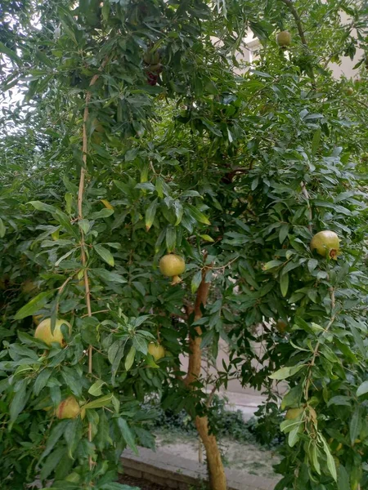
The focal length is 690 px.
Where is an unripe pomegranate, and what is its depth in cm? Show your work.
Location: (47, 331)
Edges: (34, 333), (70, 329)
Size in pixels = √((70 − 34)² + (333 − 329)²) = 36 px
Physical size ≈ 7.4 cm
Distance = focal length × physical size ÷ size in pixels = 690 × 7.4 ÷ 36 = 141.8 cm
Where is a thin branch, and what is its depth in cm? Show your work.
Location: (81, 214)
Edges: (91, 469), (104, 60)
Size in pixels = √((104 − 91)² + (469 − 60)²) = 409 px
Physical size ≈ 91.9 cm
Distance = focal length × physical size ÷ size in pixels = 690 × 91.9 ÷ 409 = 155.0 cm
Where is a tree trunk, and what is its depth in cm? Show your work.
Location: (194, 376)
Edges: (204, 269), (213, 489)
Size in pixels = √((213 − 204)² + (489 − 269)²) = 220 px
Physical size ≈ 93.8 cm
Distance = focal length × physical size ÷ size in pixels = 690 × 93.8 ÷ 220 = 294.2 cm
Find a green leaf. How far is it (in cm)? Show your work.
Location: (329, 459)
Edges: (321, 436), (335, 481)
Size in pixels = √((335 − 321)² + (481 − 436)²) = 47 px
Physical size ≈ 8.7 cm
Distance = focal length × physical size ÷ size in pixels = 690 × 8.7 ÷ 47 = 127.7 cm
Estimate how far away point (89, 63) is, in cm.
164.1
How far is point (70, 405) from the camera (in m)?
1.391
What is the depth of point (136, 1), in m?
1.734
